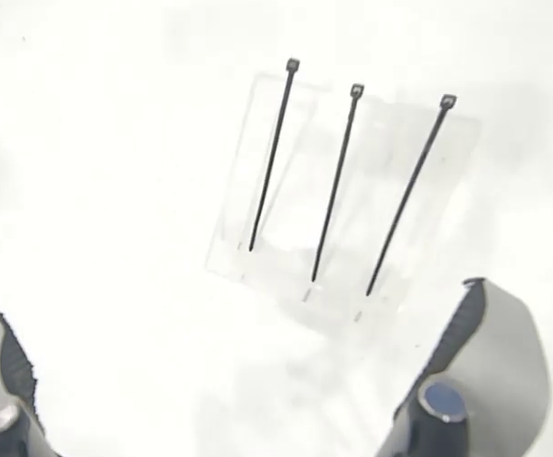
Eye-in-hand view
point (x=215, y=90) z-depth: 23.1 centimeters
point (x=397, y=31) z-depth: 21.0 centimeters
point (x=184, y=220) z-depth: 24.1 centimeters
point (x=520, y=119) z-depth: 20.3 centimeters
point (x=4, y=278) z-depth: 27.5 centimeters
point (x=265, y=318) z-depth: 23.4 centimeters
